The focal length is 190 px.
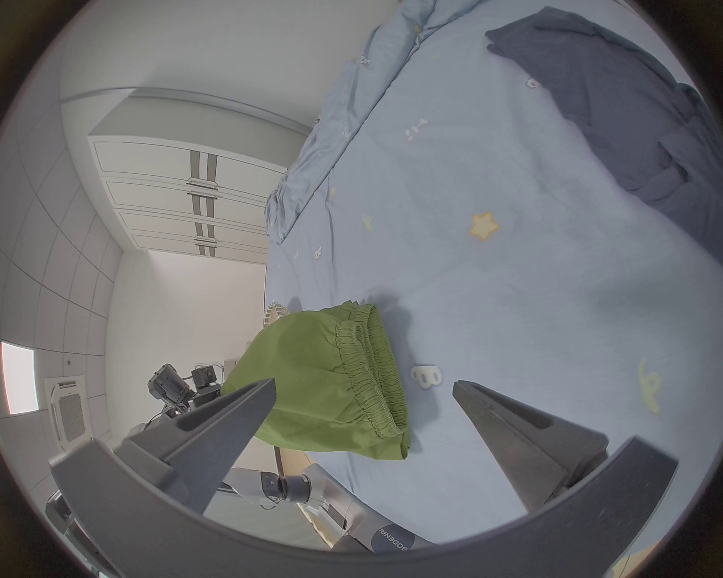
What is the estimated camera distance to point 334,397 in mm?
222

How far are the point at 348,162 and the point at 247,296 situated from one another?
3.408 meters

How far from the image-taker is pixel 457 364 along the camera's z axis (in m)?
0.202

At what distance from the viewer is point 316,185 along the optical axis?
2.114ft

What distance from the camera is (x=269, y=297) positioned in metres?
1.099

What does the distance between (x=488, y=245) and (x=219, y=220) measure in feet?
6.442

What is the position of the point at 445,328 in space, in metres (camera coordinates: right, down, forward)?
(0.102, 0.047, 0.222)

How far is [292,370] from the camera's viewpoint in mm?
232

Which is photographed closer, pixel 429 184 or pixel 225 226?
pixel 429 184

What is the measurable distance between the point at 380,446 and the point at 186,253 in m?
2.687

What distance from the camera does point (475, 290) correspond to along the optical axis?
0.197 metres

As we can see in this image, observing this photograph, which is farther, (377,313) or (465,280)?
(377,313)

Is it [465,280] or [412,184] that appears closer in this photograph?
[465,280]

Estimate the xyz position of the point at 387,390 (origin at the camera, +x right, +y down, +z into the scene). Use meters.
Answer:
(0.035, 0.133, 0.242)

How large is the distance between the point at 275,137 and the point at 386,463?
5.779 ft

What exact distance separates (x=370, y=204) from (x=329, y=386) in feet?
1.085

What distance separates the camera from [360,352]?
24.3 cm

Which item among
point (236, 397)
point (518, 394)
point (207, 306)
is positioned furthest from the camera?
point (207, 306)

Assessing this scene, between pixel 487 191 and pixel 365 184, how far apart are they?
27.7 cm

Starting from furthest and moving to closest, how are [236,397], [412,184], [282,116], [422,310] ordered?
[282,116], [412,184], [422,310], [236,397]

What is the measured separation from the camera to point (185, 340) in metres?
2.476

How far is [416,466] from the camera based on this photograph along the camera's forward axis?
0.700 ft

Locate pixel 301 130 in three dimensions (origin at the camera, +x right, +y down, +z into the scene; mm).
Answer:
(-477, -1286, 1269)
